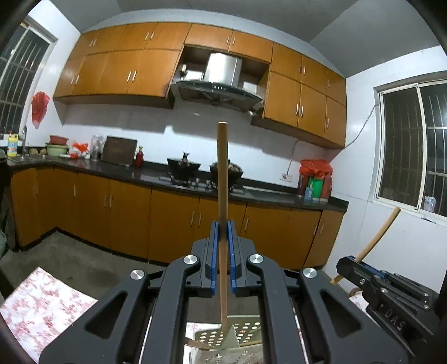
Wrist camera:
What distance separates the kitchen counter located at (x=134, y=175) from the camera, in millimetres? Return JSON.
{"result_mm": 1343}

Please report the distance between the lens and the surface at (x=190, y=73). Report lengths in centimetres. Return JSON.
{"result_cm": 169}

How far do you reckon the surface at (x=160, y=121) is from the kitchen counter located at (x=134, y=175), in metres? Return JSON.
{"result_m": 0.73}

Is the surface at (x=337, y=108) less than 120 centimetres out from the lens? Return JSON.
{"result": false}

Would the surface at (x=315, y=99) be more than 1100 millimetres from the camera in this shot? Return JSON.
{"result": true}

